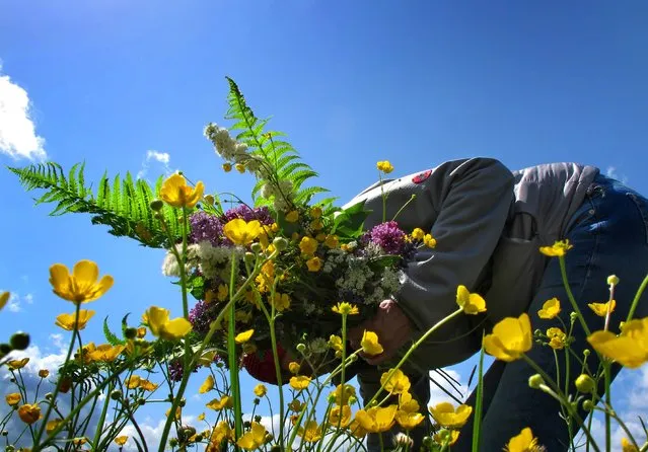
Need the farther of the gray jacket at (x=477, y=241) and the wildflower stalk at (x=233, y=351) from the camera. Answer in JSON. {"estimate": "gray jacket"}
